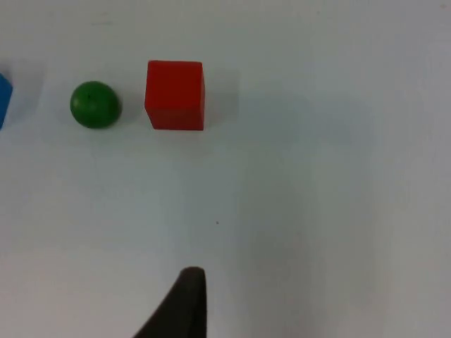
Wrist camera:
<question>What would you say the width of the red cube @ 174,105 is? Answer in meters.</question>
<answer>Approximately 0.050 m.</answer>
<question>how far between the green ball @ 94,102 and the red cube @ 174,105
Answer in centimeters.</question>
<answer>Just about 7.7 cm.</answer>
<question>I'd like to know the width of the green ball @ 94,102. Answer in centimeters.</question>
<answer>Around 4.4 cm across.</answer>
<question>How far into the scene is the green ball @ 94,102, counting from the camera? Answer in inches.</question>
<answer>Looks like 15.3 in.</answer>
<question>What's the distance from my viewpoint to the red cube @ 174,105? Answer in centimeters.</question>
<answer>It's 36.7 cm away.</answer>
